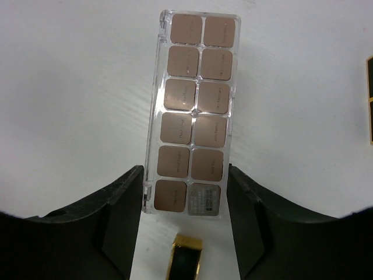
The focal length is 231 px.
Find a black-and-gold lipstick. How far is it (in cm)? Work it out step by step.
Position in the image: (185, 265)
Endpoints: (171, 255), (199, 262)
Size in the image = √((199 - 171)² + (262 - 255)²) = 29 px
Physical size ≈ 2.1 cm
Distance from the camera = focal length × physical size / size in the image = 231 × 2.1 / 29 = 16.7 cm
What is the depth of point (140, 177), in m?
0.134
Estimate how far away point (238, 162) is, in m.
0.188
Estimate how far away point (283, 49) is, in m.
0.194
